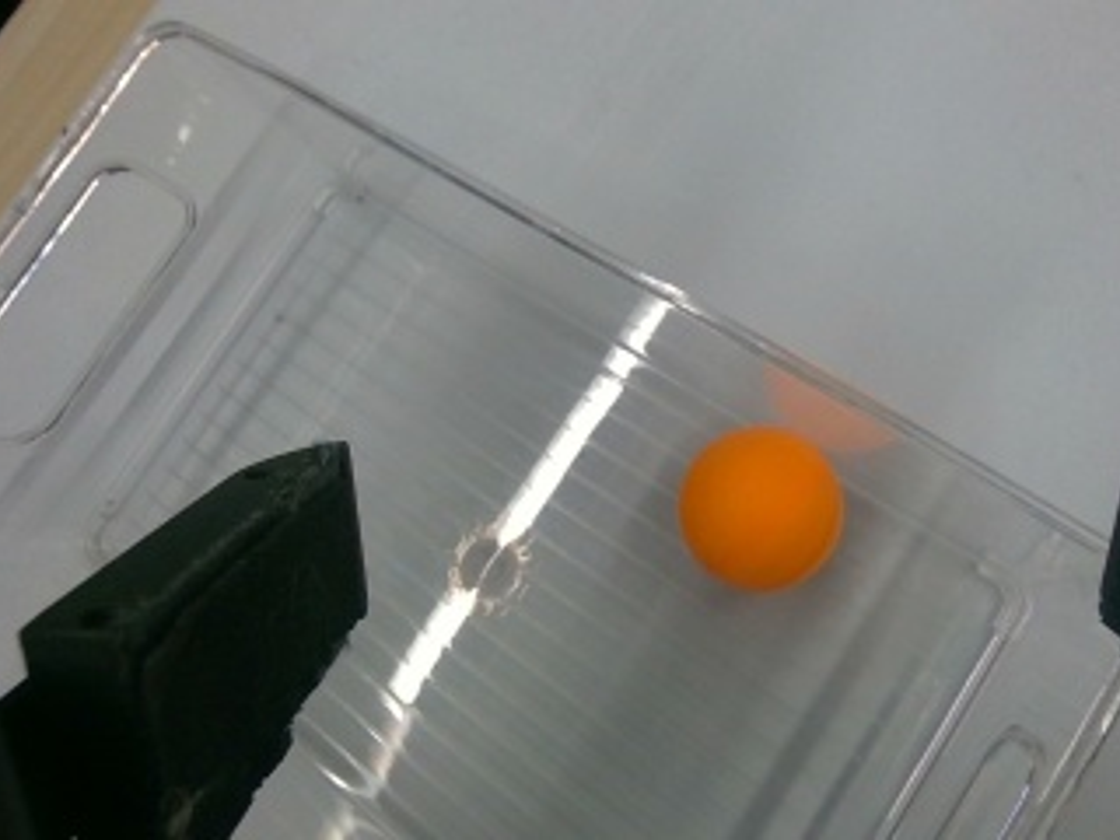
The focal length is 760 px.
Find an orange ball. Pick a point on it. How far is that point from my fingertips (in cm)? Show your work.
Where the fingertips would meet: at (729, 470), depth ≈ 11.4 cm
Orange ball: at (761, 488), depth ≈ 17.8 cm
Ahead = object depth − fingertip depth = 17.8 − 11.4 = 6.4 cm
Right of the fingertips ≈ 1.3 cm
Down from the fingertips ≈ 0.8 cm
Distance = √(ahead² + right² + down²) = √(6.4² + 1.3² + 0.8²) = 6.6 cm
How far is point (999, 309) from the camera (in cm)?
21.4
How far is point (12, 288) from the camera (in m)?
0.284
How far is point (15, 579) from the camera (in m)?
0.258
